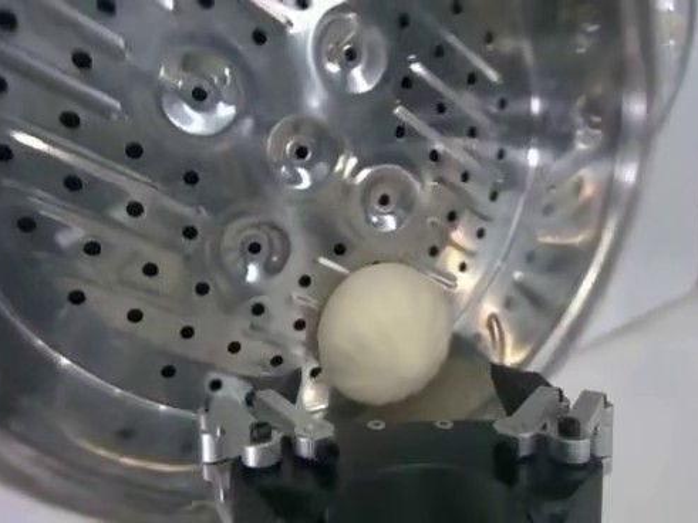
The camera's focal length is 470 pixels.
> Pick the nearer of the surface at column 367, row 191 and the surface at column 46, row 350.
the surface at column 46, row 350
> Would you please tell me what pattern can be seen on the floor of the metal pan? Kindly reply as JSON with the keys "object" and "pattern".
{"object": "metal pan floor", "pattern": "small round holes with raised ridges and circular dimples"}
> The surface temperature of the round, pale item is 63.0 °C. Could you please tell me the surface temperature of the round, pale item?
The surface temperature of the round, pale item is 63.0 °C.
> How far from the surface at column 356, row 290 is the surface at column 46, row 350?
about 13.8 cm
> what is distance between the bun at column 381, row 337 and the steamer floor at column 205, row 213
about 10.1 cm
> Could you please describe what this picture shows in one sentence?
A robot gripper is positioned over a shiny, perforated metal pan that holds a single round, pale, bun-like item.
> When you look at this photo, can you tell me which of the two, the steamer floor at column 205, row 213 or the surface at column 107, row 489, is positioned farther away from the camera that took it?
the steamer floor at column 205, row 213
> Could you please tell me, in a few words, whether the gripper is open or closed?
It is open.
